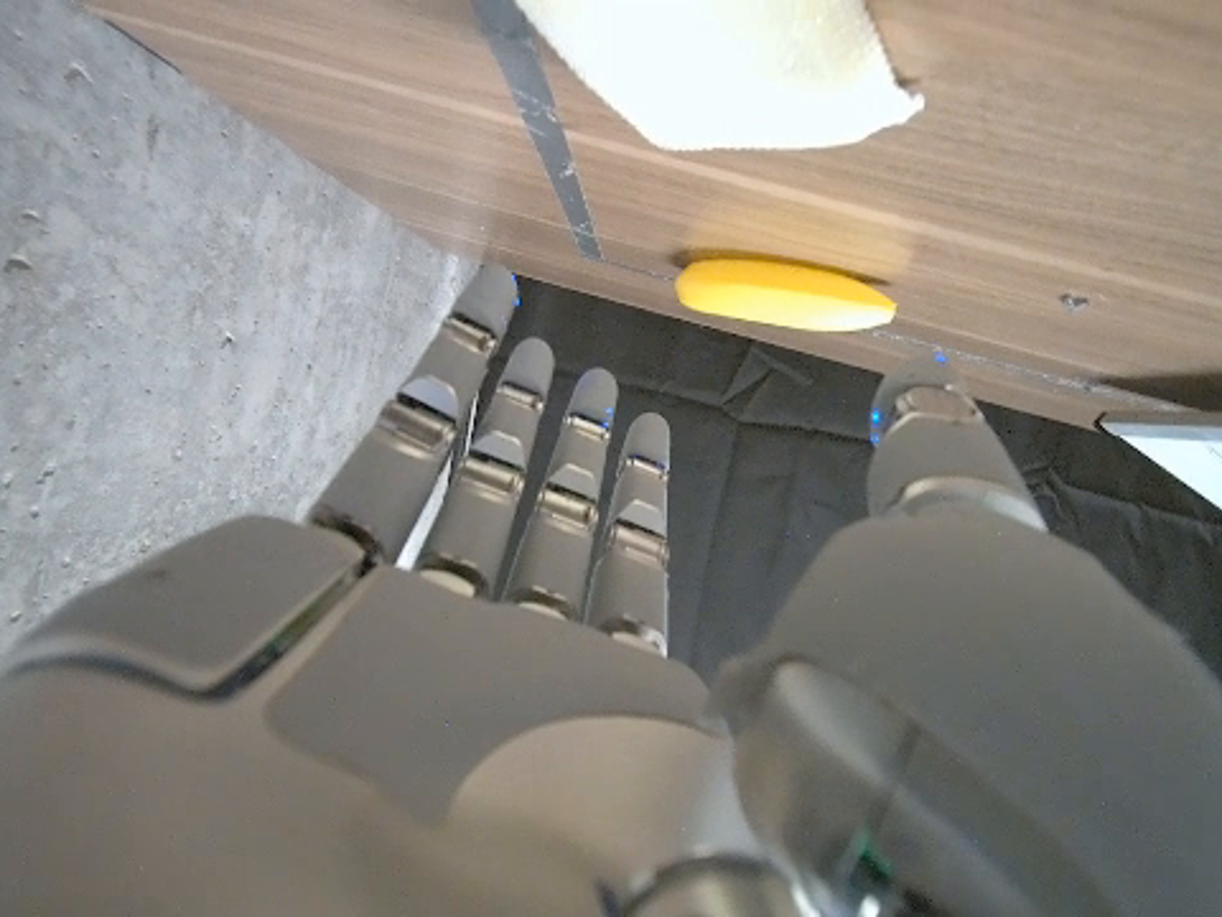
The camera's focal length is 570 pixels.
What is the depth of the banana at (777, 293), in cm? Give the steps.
Real size: about 13.8 cm
Opposite edges: (679, 278), (895, 312)
Size in the image = sqrt((895 - 679)^2 + (312 - 278)^2) = 219 px
Depth = focal length * real size / size in the image = 570 * 13.8 / 219 = 35.9 cm
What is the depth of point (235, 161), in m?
0.37
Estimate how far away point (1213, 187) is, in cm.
16.2
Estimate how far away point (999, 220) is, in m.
0.22
